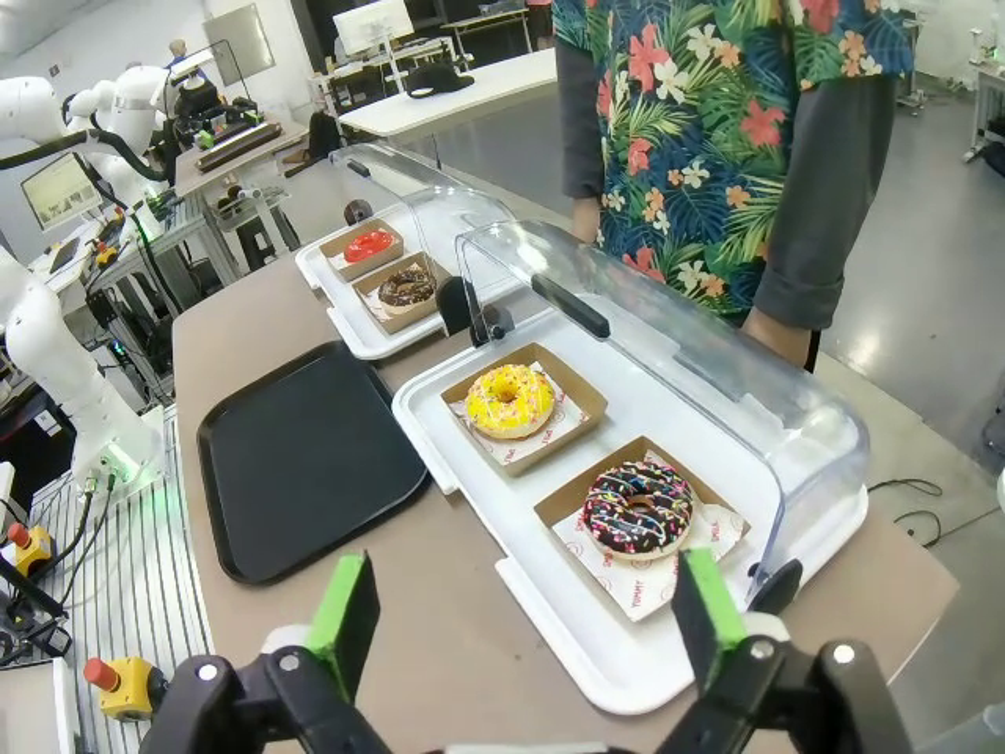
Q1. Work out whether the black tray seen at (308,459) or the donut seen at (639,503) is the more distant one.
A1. The black tray

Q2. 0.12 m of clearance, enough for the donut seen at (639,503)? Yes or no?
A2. Yes

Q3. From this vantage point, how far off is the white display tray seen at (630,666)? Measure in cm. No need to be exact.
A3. 38 cm

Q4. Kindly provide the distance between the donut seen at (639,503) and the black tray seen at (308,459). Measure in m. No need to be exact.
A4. 0.39 m

